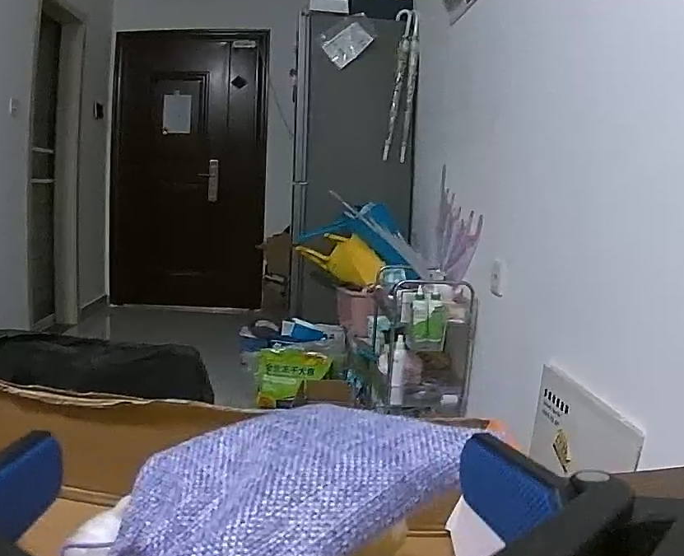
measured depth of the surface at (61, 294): 3.65 m
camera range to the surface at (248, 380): 3.09 m
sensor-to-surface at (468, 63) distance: 1.97 m
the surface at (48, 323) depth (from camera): 3.55 m
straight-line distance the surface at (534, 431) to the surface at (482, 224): 0.73 m
